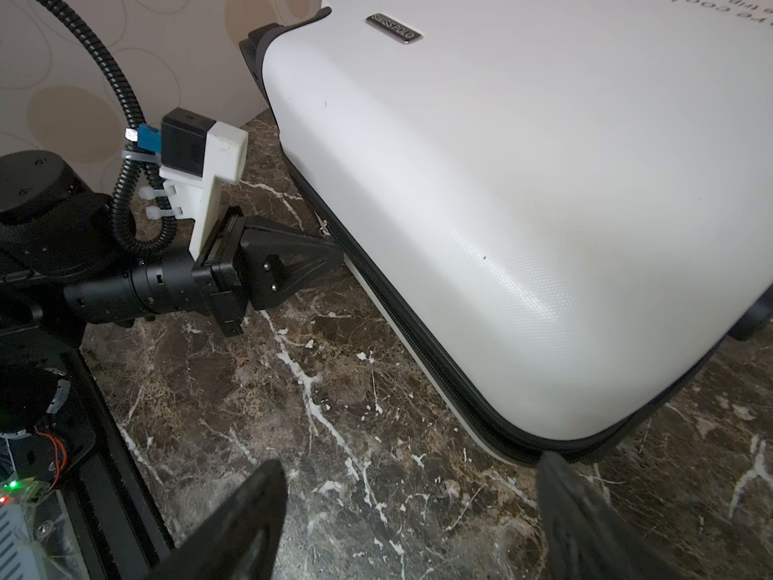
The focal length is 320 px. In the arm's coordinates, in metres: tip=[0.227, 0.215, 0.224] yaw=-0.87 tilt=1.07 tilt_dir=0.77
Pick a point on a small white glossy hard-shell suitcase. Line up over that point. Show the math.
Small white glossy hard-shell suitcase: at (578, 176)
Going straight down, the gripper lands at: (447, 509)
Gap right in the picture ≈ 0.073 m
Gap up in the picture ≈ 0.105 m
Picture right, in the arm's axes = (cos(yaw), sin(yaw)) = (cos(-0.87), sin(-0.87)) = (0.645, -0.764)
Picture up, in the arm's axes = (-sin(yaw), cos(yaw)) = (0.764, 0.645)
Move = gap right × picture right + gap up × picture up = 0.073 × (0.645, -0.764) + 0.105 × (0.764, 0.645) = (0.127, 0.012) m
Goal = tip + move = (0.227, 0.215) + (0.127, 0.012) = (0.354, 0.227) m
Length of the move = √(0.127² + 0.012²) = 0.128 m
Already lined up (within 0.02 m)? 0.128 ≥ 0.02, so no
